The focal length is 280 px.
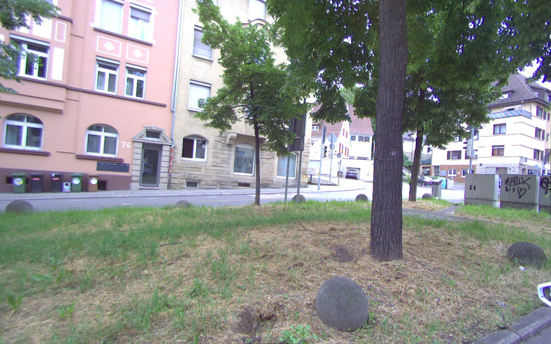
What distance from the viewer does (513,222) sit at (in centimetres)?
758

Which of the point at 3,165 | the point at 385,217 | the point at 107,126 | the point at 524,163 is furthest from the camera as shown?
the point at 524,163

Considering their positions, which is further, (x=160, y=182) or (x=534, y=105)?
(x=534, y=105)

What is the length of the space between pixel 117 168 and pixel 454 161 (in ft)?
170

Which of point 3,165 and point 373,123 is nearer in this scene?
point 373,123

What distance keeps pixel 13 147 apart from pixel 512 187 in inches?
863

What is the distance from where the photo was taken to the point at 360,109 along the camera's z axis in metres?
6.26

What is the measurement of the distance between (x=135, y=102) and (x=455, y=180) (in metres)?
49.9

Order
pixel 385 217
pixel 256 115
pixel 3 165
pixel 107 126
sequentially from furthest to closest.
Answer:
1. pixel 107 126
2. pixel 3 165
3. pixel 256 115
4. pixel 385 217

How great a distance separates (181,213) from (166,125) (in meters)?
11.6

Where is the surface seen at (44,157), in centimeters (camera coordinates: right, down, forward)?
(-1148, -79, 1393)

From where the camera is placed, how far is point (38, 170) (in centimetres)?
1366

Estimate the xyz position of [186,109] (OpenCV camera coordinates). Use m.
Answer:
(-5.53, -3.80, 17.16)

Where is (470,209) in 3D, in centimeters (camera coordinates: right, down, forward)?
(670, 119, 980)

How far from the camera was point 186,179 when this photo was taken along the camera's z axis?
1748 cm

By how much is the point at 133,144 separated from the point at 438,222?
15192 millimetres

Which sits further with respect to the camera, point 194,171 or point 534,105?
point 534,105

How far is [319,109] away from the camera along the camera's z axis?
605 centimetres

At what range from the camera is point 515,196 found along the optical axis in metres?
11.2

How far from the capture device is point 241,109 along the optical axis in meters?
7.96

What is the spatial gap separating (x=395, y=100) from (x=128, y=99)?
1551cm

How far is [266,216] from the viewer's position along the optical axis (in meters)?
6.54

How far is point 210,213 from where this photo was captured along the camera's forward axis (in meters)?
6.70
